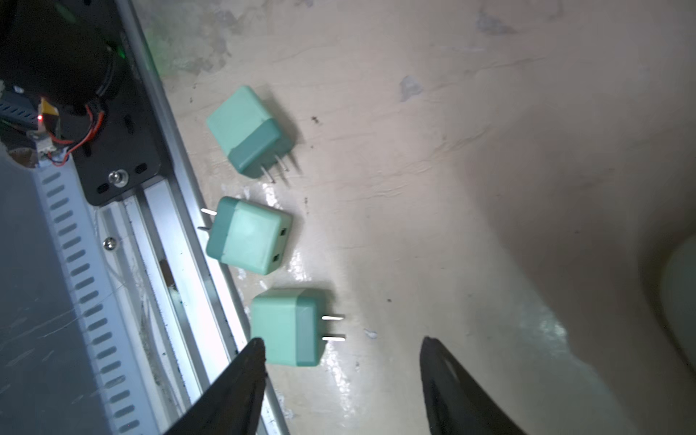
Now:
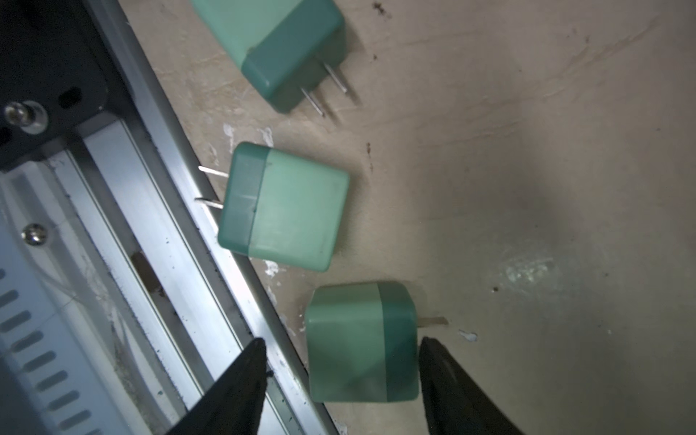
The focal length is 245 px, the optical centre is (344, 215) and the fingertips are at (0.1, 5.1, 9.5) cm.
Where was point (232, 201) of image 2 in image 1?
[214, 229]
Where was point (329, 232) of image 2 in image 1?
[266, 250]
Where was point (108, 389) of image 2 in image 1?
[133, 347]
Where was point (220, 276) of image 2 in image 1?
[211, 279]
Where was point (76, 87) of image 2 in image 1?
[144, 163]
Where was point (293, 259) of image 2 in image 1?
[246, 265]
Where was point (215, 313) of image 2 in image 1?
[204, 302]
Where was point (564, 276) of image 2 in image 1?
[439, 295]
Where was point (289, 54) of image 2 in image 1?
[251, 152]
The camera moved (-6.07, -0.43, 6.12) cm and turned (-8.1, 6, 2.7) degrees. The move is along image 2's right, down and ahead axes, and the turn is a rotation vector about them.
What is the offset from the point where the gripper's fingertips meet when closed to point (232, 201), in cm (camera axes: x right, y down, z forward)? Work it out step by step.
In image 1: (214, 229)
Lens distortion: small
With the camera's turn undone = (214, 229) rotated by (8.1, -6, -2.7) degrees = (179, 201)
Shift in x = 179 − 232 = -53 px
Pixels from centre = 179 − 344 = -165 px
Depth = (focal length × move right − pixels from centre × move ahead) / shift = (245 × (-6.07) − (-165) × 6.12) / (-53) = (-1487.15 − (-1009.8)) / (-53) = -477.35 / (-53) = 9.0 cm
Right of the camera = (x − centre x) × depth / focal length = (232 − 344) × 9.0 / 245 = -4.1 cm
Down from the camera = (y − centre y) × depth / focal length = (201 − 215) × 9.0 / 245 = -0.5 cm
Offset = (right, down, depth) − fingertips = (-4.1, -0.5, 9.0) − (0.1, 5.1, 9.5) = (-4.2, -5.6, -0.5) cm
Between the fingers? no
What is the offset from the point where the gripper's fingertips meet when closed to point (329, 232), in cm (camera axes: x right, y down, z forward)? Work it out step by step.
In image 1: (266, 250)
Lens distortion: small
With the camera's turn undone = (266, 250) rotated by (8.1, -6, -2.7) degrees = (239, 220)
Shift in x = 239 − 329 = -90 px
Pixels from centre = 239 − 344 = -105 px
Depth = (focal length × move right − pixels from centre × move ahead) / shift = (245 × (-6.07) − (-105) × 6.12) / (-90) = (-1487.15 − (-642.6)) / (-90) = -844.55 / (-90) = 9.4 cm
Right of the camera = (x − centre x) × depth / focal length = (329 − 344) × 9.4 / 245 = -0.6 cm
Down from the camera = (y − centre y) × depth / focal length = (232 − 215) × 9.4 / 245 = 0.7 cm
Offset = (right, down, depth) − fingertips = (-0.6, 0.7, 9.4) − (0.1, 5.1, 9.5) = (-0.7, -4.4, -0.1) cm
Between the fingers? no
